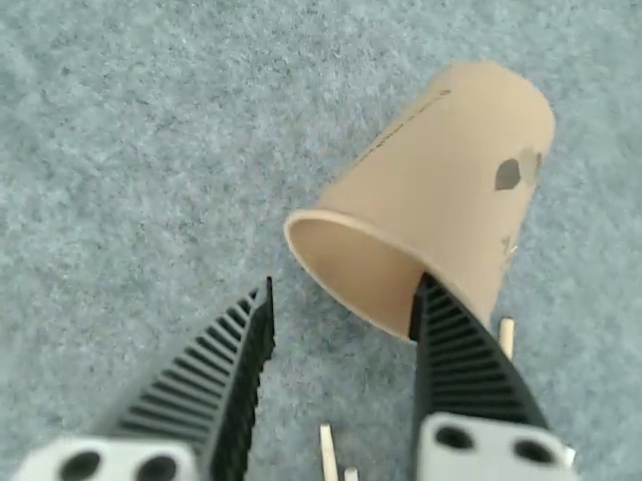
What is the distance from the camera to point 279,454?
208mm

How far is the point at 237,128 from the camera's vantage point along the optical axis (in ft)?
0.63

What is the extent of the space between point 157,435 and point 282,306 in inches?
4.77

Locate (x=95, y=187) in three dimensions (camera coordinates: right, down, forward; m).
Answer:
(-0.089, -0.020, 0.188)

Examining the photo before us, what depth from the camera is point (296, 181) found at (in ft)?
0.65

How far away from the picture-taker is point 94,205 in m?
0.19

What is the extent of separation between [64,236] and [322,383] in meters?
0.13

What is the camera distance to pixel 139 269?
19.3 centimetres

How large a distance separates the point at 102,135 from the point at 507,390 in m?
0.17

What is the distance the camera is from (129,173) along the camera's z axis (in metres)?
0.19

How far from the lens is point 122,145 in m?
0.19

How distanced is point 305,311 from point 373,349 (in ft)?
0.12

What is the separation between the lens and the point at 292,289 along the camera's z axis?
7.91 inches

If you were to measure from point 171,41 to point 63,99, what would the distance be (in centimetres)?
4.9

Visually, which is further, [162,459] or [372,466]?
[372,466]

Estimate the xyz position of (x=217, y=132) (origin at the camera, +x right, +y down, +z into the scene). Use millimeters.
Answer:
(-40, -43, 192)

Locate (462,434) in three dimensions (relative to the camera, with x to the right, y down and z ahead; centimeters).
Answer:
(2.5, 3.3, 7.6)

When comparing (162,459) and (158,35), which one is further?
(158,35)

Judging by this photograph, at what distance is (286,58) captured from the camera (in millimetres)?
199

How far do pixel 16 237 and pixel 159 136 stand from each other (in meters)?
0.07
